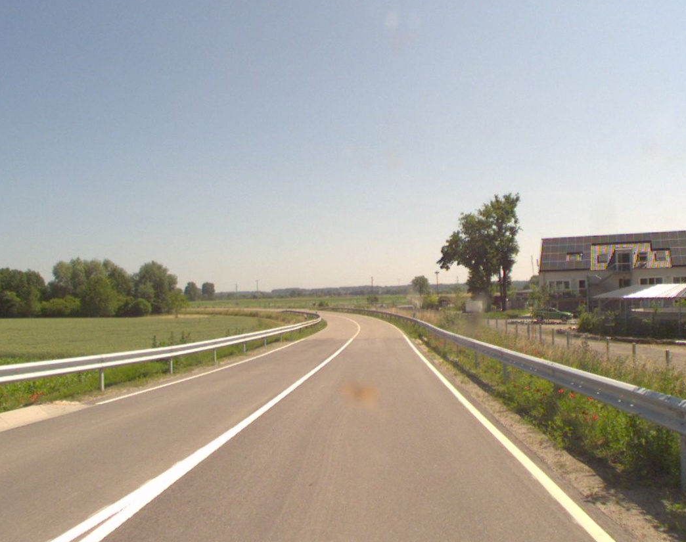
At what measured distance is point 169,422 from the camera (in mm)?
8899

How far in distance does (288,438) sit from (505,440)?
102 inches

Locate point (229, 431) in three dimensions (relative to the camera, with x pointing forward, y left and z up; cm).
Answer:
(800, 145, -203)

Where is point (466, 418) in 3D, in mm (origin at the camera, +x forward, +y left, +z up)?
(9075, -1782, -2109)

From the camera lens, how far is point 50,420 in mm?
9693

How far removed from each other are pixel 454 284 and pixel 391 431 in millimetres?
55909

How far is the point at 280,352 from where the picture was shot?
2540 centimetres

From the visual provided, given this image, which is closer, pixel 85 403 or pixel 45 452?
pixel 45 452

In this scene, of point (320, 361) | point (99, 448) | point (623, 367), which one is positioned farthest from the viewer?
point (320, 361)

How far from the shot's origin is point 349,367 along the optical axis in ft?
56.7

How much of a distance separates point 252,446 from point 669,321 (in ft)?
135

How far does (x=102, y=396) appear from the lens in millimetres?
13034

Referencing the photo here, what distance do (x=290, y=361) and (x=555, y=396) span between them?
11.8 meters

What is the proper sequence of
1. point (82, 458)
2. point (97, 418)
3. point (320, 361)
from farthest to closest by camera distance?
point (320, 361) → point (97, 418) → point (82, 458)

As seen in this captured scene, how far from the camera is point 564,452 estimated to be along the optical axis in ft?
22.6

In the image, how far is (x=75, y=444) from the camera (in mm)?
7666

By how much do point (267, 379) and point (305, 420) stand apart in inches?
237

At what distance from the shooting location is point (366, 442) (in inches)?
288

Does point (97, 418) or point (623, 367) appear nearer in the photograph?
point (97, 418)

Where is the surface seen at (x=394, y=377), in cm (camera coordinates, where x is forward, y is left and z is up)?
(1473, -119, -248)

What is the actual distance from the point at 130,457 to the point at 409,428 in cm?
349

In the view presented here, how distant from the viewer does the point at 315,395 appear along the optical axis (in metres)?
11.5

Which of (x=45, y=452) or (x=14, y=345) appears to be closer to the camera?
(x=45, y=452)
